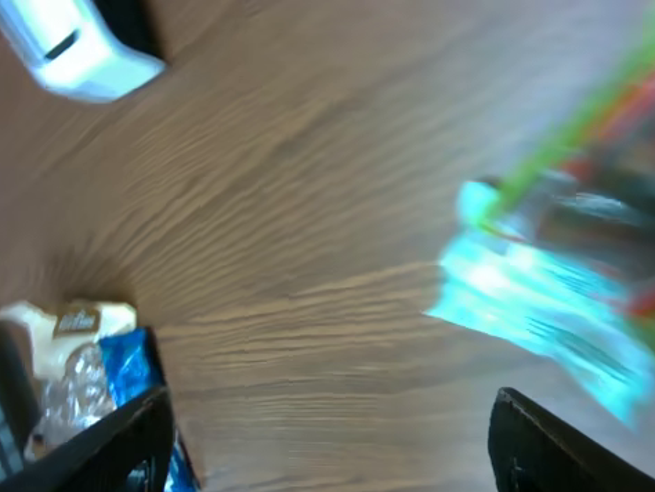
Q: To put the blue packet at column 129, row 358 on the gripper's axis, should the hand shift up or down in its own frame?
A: Down.
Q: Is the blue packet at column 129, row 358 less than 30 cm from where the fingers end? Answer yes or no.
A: No.
